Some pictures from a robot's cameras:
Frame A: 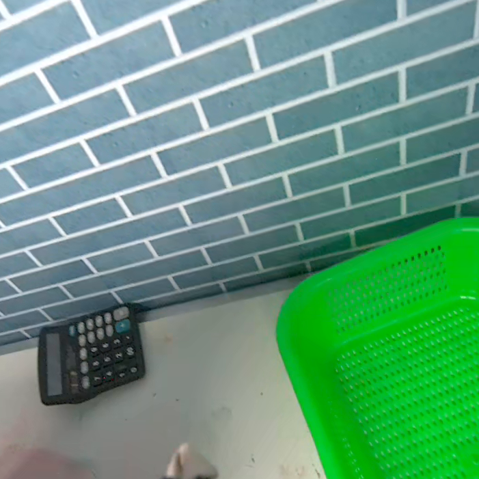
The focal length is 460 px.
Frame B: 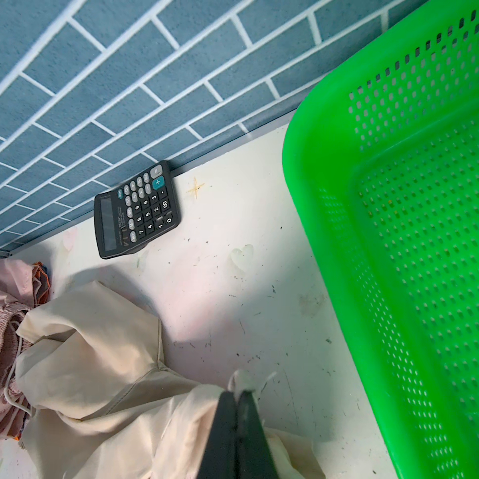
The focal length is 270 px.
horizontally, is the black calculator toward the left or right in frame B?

left

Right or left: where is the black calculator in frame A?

left

